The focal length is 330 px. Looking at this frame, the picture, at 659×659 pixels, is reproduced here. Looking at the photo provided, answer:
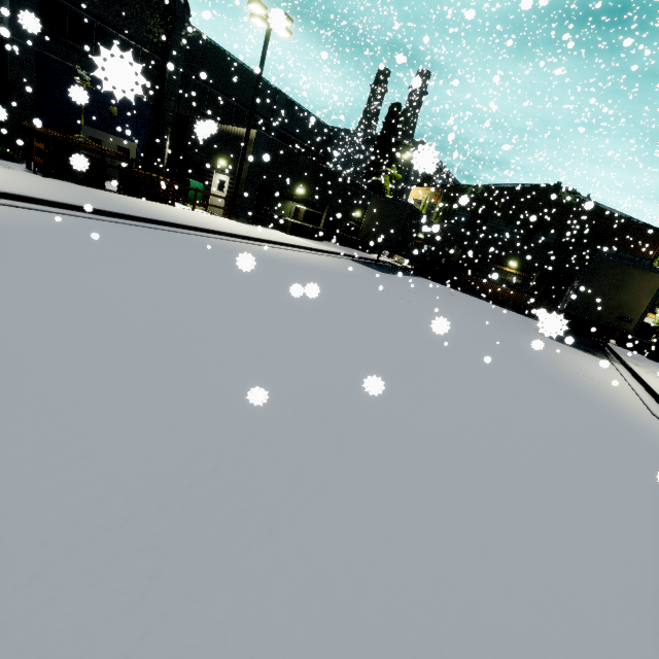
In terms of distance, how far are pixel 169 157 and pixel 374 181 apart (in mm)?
20019

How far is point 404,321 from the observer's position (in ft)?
31.5

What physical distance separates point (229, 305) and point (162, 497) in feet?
14.5

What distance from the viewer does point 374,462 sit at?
330cm

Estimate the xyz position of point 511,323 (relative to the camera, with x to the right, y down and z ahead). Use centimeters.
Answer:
(914, -28, 1658)

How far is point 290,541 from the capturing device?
2271mm

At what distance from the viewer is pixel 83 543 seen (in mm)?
1878

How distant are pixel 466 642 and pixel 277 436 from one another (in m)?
2.02

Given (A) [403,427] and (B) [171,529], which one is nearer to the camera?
(B) [171,529]

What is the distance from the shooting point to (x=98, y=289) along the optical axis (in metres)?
5.13

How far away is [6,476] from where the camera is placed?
2.09 meters

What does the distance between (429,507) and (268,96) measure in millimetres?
31541

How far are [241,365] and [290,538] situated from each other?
7.91ft

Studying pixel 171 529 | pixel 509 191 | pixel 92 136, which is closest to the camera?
pixel 171 529

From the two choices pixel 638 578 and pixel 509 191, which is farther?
pixel 509 191

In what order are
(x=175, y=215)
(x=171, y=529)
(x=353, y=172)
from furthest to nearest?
(x=353, y=172)
(x=175, y=215)
(x=171, y=529)

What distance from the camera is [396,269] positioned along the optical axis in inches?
1027

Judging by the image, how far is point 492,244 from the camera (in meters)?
30.3

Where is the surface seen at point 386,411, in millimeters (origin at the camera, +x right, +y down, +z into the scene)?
(753, 1079, 4344)

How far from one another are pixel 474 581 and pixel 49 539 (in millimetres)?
2762

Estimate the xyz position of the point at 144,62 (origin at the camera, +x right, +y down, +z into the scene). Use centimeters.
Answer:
(-1093, -1580, 1948)

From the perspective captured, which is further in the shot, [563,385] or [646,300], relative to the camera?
[646,300]

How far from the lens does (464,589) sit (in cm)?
232
